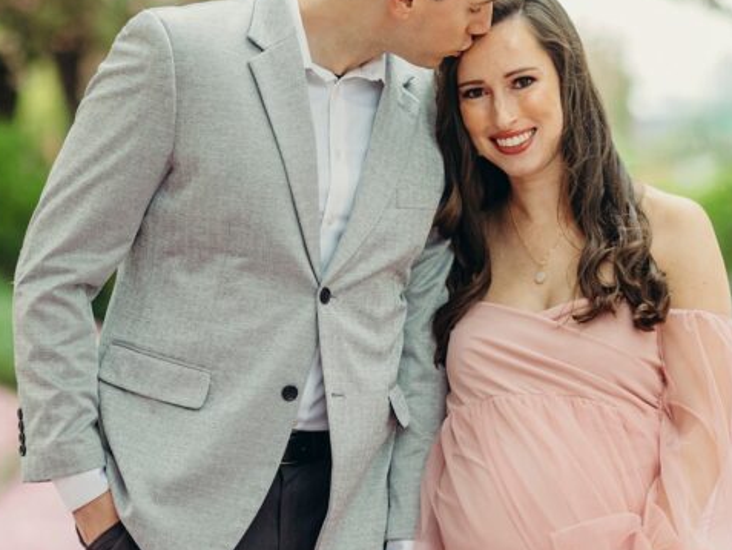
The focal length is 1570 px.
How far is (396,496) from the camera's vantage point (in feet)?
10.6

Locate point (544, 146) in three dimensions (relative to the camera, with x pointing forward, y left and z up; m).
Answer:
(3.33, -0.38, 0.27)

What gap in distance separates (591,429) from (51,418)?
1.12 meters

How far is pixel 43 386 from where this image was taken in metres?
2.92

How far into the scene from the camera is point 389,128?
3.19m

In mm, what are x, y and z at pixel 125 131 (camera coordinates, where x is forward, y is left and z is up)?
(2914, 450, 268)

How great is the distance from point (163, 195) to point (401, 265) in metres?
0.51

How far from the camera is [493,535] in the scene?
129 inches

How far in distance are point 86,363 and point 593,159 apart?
118cm

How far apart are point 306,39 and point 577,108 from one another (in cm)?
66

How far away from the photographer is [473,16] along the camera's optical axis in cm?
308

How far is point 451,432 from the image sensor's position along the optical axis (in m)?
3.38

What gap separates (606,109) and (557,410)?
27.2 inches

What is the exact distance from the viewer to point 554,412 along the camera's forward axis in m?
3.30

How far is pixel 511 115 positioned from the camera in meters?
3.26

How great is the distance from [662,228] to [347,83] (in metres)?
0.76

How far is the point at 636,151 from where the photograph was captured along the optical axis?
24982 millimetres

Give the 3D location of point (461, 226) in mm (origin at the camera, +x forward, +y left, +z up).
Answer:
(3471, -210, 107)
